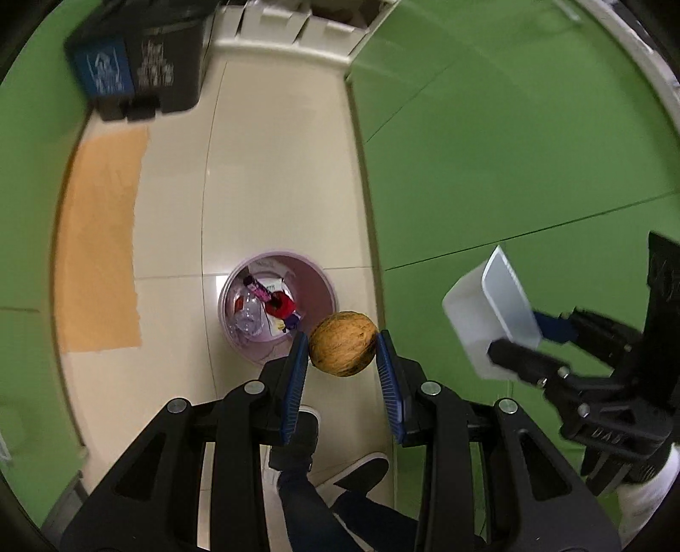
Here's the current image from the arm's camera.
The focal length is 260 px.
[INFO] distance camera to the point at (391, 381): 3.2 inches.
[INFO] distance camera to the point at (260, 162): 25.9 inches.
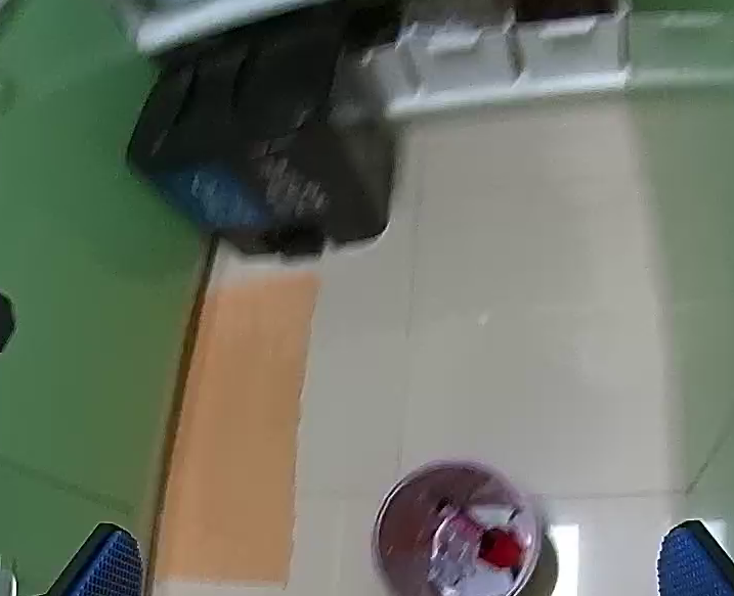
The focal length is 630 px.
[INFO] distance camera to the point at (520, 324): 41.5 inches.
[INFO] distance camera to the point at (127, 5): 44.0 inches.
